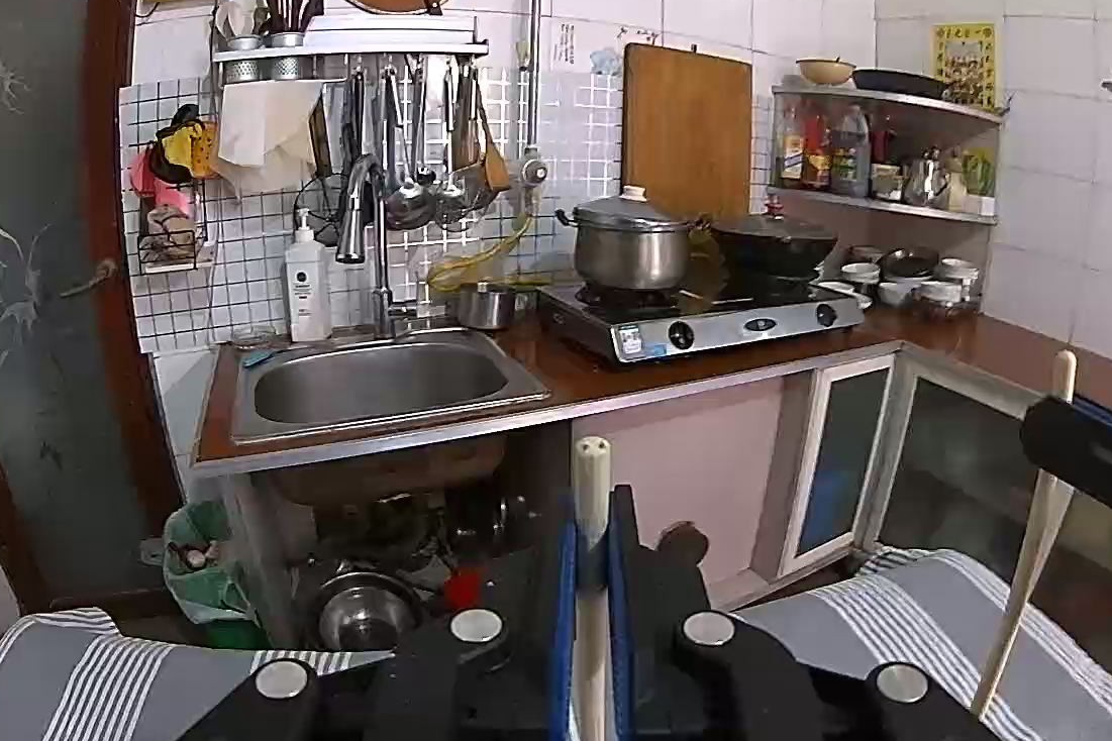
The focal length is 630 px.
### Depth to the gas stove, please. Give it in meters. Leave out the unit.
1.21

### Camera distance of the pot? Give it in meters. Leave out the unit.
1.21

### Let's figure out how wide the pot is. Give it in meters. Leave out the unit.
0.23

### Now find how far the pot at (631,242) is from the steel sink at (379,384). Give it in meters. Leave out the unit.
0.55

